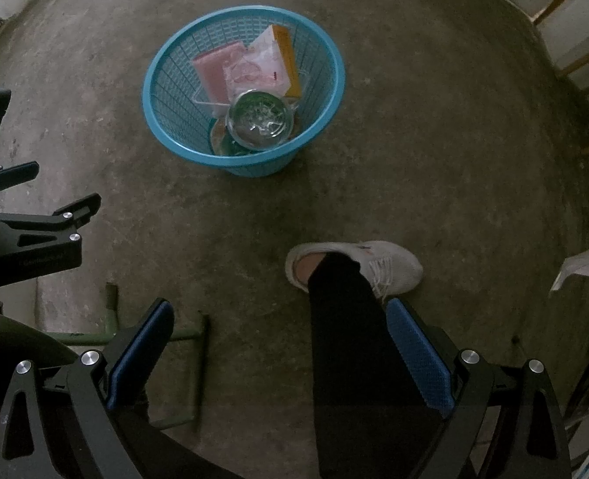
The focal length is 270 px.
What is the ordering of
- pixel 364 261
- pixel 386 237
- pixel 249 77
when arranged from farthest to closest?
pixel 386 237 → pixel 364 261 → pixel 249 77

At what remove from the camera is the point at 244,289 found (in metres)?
0.487

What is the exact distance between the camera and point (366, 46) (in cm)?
50.4

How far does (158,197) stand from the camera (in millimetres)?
481

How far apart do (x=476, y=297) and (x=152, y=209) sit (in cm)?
72.0

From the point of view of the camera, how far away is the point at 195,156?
27.1cm

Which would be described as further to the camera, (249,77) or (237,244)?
(237,244)

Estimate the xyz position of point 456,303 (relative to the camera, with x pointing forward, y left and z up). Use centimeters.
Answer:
(50.6, -35.4, -14.0)

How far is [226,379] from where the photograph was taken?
48.4cm

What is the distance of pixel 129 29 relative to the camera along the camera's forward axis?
480 mm

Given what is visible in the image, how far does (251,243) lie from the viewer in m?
0.489

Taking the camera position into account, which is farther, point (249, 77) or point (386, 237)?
point (386, 237)

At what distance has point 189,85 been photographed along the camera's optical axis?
1.124 ft

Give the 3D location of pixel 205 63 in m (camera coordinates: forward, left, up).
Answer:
(0.318, 0.126, 0.254)

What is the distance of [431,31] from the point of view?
20.21 inches

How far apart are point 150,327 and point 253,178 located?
1.414 ft

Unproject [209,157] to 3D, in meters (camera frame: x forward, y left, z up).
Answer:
(0.272, 0.090, 0.088)

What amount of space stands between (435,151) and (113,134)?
711mm

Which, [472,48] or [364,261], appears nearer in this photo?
[364,261]

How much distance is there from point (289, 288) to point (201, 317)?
0.573 feet

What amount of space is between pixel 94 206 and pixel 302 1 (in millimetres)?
697

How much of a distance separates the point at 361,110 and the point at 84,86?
711mm

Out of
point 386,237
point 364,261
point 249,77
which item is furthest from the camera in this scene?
point 386,237
